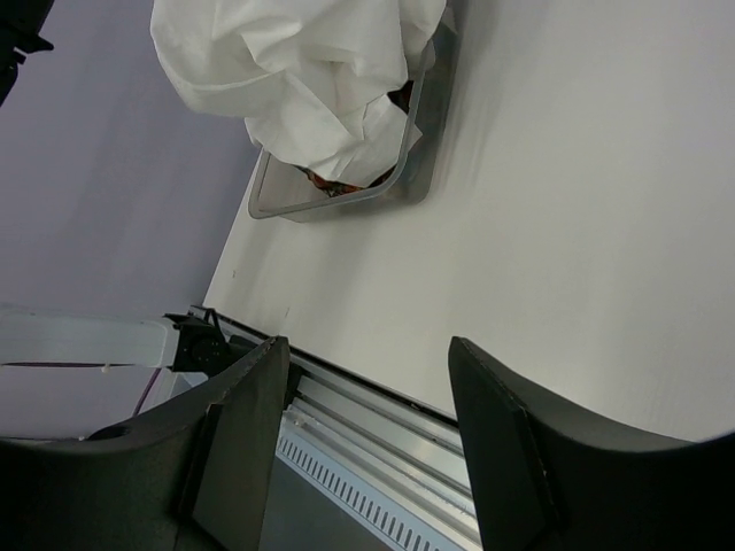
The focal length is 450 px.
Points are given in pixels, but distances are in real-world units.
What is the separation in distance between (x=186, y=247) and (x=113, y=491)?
896mm

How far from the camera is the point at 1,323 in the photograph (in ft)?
1.449

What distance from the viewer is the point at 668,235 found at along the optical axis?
1.178 feet

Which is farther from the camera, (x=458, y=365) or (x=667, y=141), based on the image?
(x=667, y=141)

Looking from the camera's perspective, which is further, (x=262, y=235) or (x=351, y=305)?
(x=262, y=235)

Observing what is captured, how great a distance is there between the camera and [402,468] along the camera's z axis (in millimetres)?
458

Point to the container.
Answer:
(345, 207)

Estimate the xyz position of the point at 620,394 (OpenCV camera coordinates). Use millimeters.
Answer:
(194, 89, 348)

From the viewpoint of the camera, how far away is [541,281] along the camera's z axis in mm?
421

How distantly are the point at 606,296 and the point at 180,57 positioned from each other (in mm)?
480

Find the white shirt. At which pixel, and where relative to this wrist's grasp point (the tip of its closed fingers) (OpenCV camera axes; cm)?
(310, 70), offset (-6.6, -25.0, 34.2)

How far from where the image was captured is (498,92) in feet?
1.741

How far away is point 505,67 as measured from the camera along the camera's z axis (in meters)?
0.537

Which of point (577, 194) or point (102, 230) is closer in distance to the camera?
point (577, 194)

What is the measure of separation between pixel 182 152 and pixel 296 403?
1.774 ft

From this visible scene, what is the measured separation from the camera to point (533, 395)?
0.091 m

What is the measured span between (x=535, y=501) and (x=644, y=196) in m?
0.389

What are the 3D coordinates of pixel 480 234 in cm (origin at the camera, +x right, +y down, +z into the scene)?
(11.7, -4.9, 48.5)

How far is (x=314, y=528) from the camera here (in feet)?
1.677
